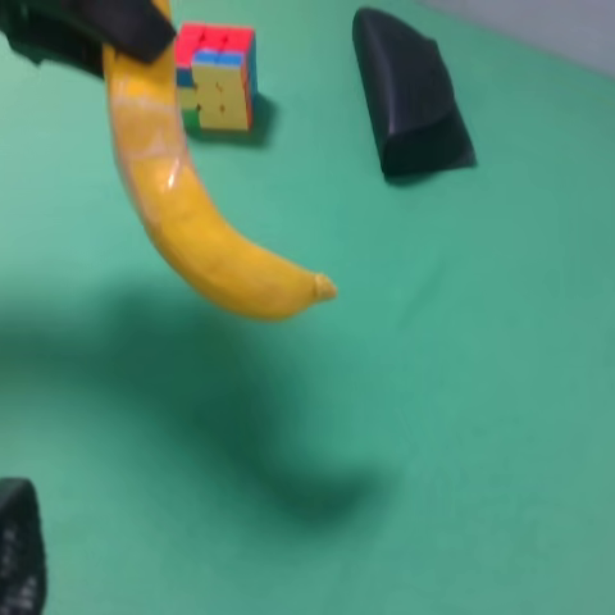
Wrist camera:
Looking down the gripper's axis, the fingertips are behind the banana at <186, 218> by 9.2 inches.
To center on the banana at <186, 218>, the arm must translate left.
